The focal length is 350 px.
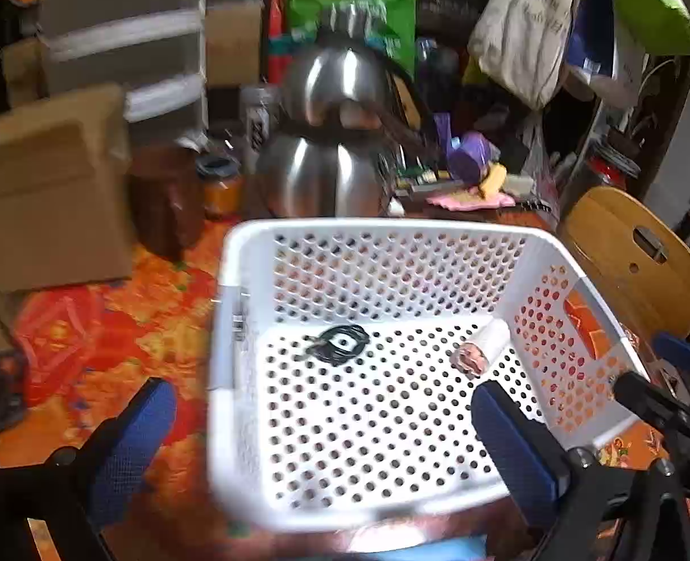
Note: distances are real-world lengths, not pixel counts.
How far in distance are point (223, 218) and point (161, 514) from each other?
366mm

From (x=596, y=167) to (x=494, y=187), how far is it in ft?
5.63

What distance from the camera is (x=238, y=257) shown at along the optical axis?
22.6 centimetres

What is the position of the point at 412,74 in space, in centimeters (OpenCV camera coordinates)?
(21.2, -61.3, 90.9)

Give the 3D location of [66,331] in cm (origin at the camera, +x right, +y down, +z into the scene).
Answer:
(-29.6, 5.5, 28.3)

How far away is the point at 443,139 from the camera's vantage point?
0.56 metres

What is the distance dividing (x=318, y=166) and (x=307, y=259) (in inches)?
4.38

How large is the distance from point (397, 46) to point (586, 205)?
25.64 inches

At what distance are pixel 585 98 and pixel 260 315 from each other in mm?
977

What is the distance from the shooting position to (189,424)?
252mm

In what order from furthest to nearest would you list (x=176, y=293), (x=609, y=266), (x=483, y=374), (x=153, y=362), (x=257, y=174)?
(x=609, y=266) → (x=257, y=174) → (x=176, y=293) → (x=483, y=374) → (x=153, y=362)

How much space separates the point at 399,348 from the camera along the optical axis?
328 millimetres

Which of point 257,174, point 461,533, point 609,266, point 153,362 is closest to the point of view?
point 461,533

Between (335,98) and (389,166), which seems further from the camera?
(389,166)

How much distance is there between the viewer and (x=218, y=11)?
586 mm

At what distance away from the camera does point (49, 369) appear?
0.25m

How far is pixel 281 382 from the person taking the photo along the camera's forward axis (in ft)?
0.94

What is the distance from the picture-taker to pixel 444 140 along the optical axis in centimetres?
55.5

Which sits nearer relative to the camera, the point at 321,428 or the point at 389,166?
the point at 321,428

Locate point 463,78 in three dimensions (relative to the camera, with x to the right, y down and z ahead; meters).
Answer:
(0.388, -0.638, 0.935)

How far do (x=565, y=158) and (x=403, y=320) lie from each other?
76.2 centimetres

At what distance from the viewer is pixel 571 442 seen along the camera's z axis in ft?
0.80
